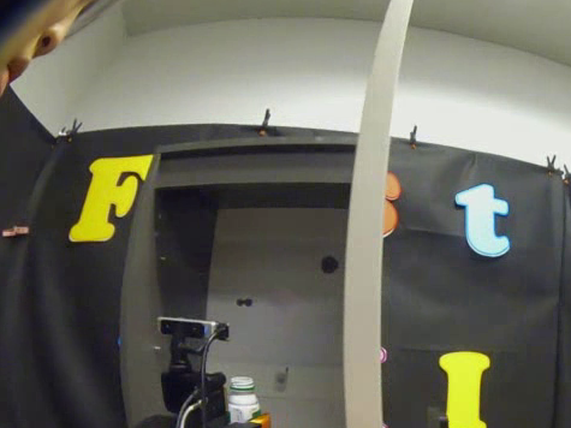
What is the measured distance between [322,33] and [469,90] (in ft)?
2.67

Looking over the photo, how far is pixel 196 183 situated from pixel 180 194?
0.381 ft

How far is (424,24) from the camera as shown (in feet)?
6.13

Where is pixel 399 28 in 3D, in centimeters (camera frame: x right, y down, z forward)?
(5.1, -13.0, 20.6)

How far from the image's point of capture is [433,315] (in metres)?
0.94

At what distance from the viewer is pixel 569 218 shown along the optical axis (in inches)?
40.14

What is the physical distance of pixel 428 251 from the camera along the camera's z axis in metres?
1.02

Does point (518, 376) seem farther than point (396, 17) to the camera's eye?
Yes

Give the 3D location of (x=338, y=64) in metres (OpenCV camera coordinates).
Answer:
(0.160, -0.777, 1.676)

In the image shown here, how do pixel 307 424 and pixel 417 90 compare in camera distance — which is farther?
pixel 417 90

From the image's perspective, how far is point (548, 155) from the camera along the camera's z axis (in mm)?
1241

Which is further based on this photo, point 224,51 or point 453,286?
point 224,51

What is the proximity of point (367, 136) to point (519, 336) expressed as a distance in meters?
1.02

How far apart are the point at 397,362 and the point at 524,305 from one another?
16.80 inches

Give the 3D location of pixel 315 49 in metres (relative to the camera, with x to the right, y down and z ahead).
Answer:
(0.046, -0.890, 1.744)

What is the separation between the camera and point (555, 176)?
3.643 ft

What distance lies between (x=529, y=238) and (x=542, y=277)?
0.485 ft

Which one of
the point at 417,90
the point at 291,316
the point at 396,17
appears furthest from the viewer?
the point at 417,90

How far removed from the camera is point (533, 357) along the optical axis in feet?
2.74

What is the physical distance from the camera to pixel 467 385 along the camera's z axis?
2.740ft

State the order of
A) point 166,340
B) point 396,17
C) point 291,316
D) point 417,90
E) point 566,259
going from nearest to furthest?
1. point 396,17
2. point 166,340
3. point 291,316
4. point 566,259
5. point 417,90

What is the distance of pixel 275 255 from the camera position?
32.58 inches

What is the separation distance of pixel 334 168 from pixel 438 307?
1.998ft
